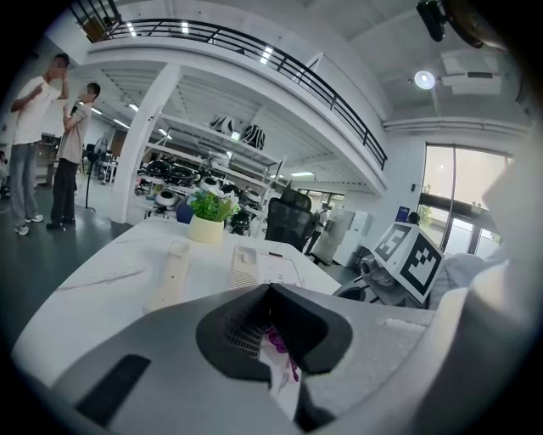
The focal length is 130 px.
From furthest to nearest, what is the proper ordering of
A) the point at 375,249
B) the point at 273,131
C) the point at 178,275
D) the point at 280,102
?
the point at 273,131, the point at 280,102, the point at 178,275, the point at 375,249

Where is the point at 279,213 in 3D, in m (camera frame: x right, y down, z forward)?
(0.095, -0.052, 1.225)

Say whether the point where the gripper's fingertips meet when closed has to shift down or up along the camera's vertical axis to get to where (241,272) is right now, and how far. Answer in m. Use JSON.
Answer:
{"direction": "down", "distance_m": 0.051}

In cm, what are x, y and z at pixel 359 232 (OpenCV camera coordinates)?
(245.1, 36.2, 309.1)

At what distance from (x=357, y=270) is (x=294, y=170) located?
3.815 m

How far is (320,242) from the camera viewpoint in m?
4.140

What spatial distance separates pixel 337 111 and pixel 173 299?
11.123 ft

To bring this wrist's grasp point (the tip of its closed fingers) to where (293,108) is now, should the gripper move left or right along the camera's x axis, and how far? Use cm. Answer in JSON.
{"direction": "right", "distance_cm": 34.2}

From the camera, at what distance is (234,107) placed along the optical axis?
2130 mm

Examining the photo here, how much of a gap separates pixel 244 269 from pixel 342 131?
105.23 inches

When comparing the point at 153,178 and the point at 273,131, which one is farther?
the point at 273,131

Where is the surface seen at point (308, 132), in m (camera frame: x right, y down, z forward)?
(0.667, -1.501, 1.917)

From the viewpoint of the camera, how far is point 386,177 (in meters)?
2.924

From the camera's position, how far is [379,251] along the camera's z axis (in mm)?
144

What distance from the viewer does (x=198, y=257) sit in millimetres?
310

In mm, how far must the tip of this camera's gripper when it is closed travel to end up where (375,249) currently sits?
161

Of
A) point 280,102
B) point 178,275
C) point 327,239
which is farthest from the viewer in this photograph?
point 327,239

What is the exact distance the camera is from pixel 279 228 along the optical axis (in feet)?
4.026

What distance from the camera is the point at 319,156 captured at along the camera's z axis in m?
3.059

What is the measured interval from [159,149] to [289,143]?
284.2 centimetres

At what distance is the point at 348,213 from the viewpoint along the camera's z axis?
355.1cm

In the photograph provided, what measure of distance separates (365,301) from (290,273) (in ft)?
0.590

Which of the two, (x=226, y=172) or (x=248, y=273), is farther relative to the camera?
(x=226, y=172)

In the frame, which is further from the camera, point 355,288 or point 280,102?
point 280,102

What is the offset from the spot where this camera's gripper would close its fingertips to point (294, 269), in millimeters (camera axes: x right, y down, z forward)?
(55, 73, 196)

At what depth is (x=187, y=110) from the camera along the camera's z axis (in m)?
2.417

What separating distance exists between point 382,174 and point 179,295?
416.4 centimetres
